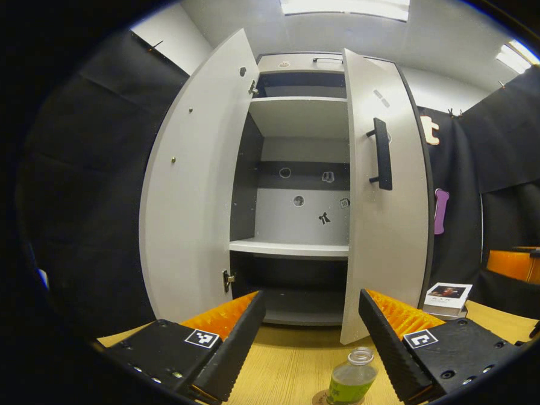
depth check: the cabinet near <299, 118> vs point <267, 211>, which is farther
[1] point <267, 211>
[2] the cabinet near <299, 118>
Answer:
1
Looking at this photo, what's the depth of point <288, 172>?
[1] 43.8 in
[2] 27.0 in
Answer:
2
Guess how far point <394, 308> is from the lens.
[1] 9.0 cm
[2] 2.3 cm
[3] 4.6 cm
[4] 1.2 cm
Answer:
1
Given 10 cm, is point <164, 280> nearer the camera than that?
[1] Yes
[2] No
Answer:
2
